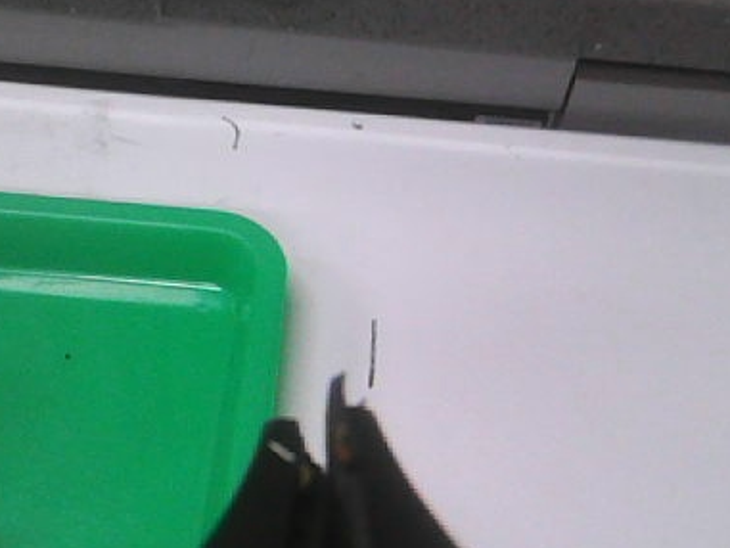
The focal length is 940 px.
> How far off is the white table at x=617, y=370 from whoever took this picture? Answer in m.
roughly 0.439 m
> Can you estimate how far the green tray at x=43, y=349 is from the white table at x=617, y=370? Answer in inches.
roughly 10.1 in
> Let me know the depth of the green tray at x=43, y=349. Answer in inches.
roughly 16.1 in
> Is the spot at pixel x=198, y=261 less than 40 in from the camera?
yes
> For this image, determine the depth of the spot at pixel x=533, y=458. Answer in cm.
roughly 40.5 cm
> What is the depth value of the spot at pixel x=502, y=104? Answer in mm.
roughly 549 mm
